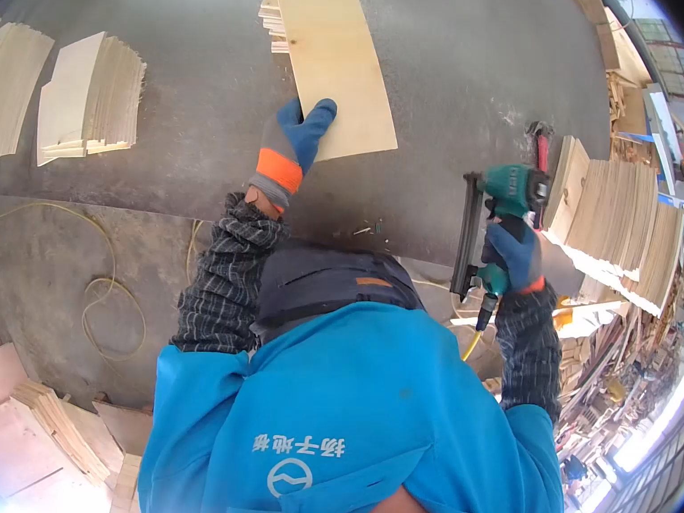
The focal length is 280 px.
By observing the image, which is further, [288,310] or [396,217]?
[396,217]

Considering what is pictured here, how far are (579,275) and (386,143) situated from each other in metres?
1.062

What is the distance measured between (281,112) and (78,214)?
1685 mm

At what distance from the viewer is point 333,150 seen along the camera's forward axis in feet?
1.127

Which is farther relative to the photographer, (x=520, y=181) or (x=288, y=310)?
(x=288, y=310)

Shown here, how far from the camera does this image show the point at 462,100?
0.538 metres

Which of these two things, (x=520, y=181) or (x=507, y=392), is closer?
(x=520, y=181)

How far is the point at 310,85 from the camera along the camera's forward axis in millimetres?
305

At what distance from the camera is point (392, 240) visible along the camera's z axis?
1.992ft

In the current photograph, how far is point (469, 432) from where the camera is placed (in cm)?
20.6

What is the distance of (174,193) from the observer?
484mm

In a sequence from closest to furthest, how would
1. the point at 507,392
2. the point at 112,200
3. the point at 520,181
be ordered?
the point at 520,181 < the point at 507,392 < the point at 112,200

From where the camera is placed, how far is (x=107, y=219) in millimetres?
1103

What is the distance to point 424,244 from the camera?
632 millimetres

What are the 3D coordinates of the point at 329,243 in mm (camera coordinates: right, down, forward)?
(-27, -29, 596)

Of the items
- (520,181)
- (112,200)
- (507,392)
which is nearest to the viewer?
(520,181)

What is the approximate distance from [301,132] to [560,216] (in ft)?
2.620

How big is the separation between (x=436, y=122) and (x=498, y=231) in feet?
1.075

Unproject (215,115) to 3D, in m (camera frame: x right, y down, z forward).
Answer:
(-0.242, -0.279, 0.444)

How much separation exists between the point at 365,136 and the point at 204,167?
1.092 ft

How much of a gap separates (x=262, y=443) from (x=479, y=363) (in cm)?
221.5

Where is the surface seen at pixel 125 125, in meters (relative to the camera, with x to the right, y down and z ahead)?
(-0.405, -0.256, 0.355)

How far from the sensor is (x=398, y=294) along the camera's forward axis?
42.7 cm
